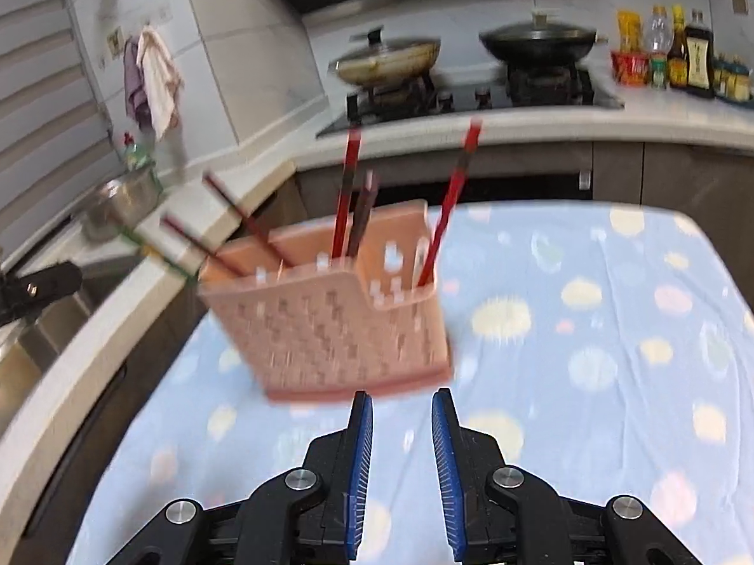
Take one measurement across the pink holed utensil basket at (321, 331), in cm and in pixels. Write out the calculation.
Actual size: about 15.6 cm
Opposite edges: (308, 224), (338, 400)
Size in the image = sqrt((338 - 308)^2 + (400 - 224)^2) = 179 px
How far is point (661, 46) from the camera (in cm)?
82.4
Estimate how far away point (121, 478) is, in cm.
31.6
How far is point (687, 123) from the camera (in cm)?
59.4
